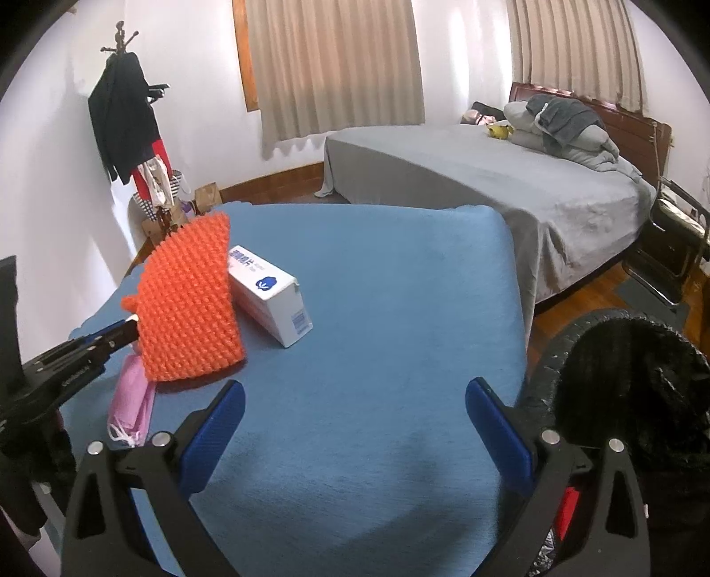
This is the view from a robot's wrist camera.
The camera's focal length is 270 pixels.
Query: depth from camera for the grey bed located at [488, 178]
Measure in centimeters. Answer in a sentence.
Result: The z-distance from the camera to the grey bed located at [488, 178] is 69.1 cm.
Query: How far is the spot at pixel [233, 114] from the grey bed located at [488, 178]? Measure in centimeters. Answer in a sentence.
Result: The distance separating the spot at pixel [233, 114] and the grey bed located at [488, 178] is roughly 213.0 cm.
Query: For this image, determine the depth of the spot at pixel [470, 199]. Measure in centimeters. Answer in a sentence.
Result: Looking through the camera, the spot at pixel [470, 199] is about 70.0 cm away.
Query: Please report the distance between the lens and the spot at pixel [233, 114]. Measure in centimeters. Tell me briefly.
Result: The spot at pixel [233, 114] sits 172.3 cm from the camera.
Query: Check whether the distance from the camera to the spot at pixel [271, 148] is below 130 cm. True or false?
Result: false
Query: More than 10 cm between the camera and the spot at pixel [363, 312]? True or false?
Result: true
